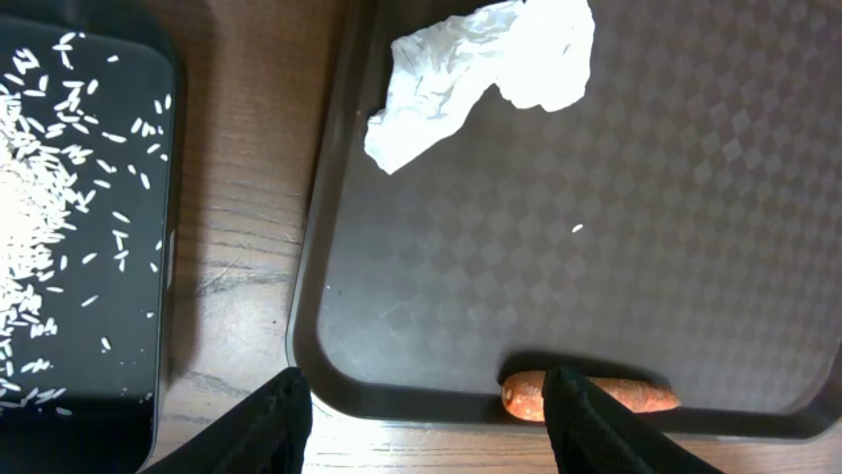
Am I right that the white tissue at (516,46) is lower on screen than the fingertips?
No.
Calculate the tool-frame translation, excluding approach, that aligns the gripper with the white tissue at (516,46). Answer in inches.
It's 1.5in to the right and 2.6in up in the gripper's frame.
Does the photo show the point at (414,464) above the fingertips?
No.
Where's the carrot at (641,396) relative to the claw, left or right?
It's right for the carrot at (641,396).
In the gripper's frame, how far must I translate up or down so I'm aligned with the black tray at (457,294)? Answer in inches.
In the gripper's own frame, the vertical correction needed to align with the black tray at (457,294) is 2.2in down.
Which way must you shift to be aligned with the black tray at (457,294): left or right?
Should be right.
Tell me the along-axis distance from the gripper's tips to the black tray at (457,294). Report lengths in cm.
Still 12.4cm.
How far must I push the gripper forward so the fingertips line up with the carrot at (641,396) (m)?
It's 0.119m.
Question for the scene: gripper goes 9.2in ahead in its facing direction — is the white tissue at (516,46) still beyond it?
No
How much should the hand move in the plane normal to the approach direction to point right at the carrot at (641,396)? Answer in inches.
The sideways and vertical offset from the gripper's axis to the carrot at (641,396) is 5.2in to the right and 5.0in down.
